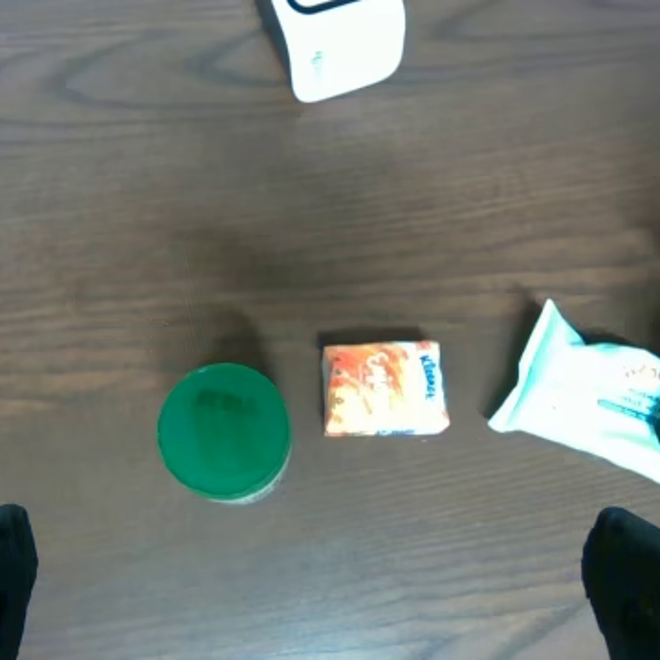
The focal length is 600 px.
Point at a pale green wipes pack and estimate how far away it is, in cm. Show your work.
Location: (587, 400)
Edge pixels: (594, 453), (641, 349)
Apparent size = √((641 − 594)² + (453 − 349)²) = 114 px
Real size ≈ 7.1 cm
Distance from the camera = focal length × real size / apparent size = 600 × 7.1 / 114 = 37.4 cm
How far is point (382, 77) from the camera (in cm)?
45.3
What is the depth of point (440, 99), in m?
0.455
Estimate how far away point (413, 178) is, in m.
0.432
